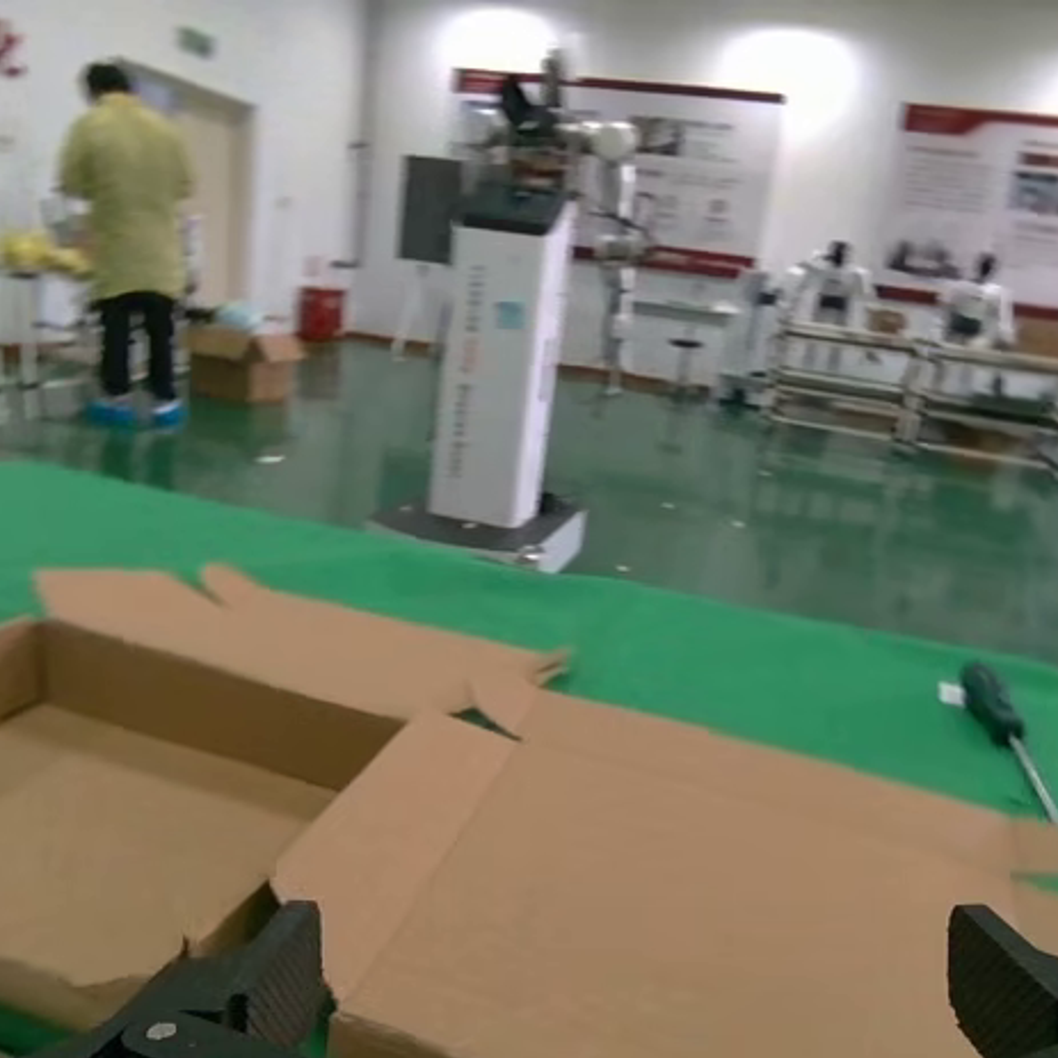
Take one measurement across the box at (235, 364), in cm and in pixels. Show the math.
True span: about 61.3 cm
Opposite edges: (190, 364), (295, 364)
Span in the image = 295 - 190 = 105 px
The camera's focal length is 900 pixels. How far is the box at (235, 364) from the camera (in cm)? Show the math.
Distance from the camera = focal length * true span / span in the image = 900 * 61.3 / 105 = 525.4 cm
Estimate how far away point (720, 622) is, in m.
0.77
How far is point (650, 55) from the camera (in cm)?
638.1
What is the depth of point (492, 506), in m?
2.64
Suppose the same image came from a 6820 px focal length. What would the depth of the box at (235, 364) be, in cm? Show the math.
Distance from the camera = focal length * true span / span in the image = 6820 * 61.3 / 105 = 3981.6 cm
